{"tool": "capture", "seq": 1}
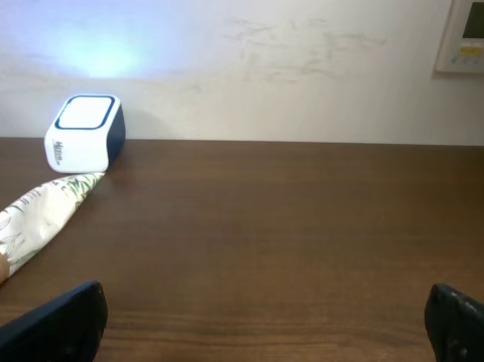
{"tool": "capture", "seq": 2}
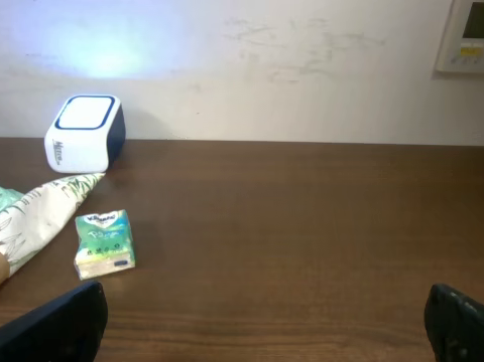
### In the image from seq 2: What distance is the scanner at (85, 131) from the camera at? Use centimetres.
49.5 cm

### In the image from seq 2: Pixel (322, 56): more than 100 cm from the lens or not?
no

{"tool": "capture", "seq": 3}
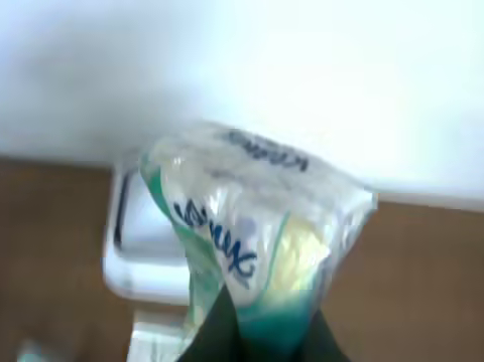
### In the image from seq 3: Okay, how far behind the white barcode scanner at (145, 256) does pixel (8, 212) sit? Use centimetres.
8.6 cm

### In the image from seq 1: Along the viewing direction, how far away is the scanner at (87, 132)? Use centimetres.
49.3 cm

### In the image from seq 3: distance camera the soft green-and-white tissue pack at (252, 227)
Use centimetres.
7.1 cm

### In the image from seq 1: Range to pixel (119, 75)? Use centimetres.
57.9 cm

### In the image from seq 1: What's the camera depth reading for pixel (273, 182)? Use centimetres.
49.4 cm

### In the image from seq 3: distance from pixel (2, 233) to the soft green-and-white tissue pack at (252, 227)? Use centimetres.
39.1 cm

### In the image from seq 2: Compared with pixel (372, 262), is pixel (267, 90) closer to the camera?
no

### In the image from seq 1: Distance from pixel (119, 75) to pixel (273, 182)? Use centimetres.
33.1 cm

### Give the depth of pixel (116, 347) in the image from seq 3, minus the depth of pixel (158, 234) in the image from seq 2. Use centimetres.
-7.9 cm

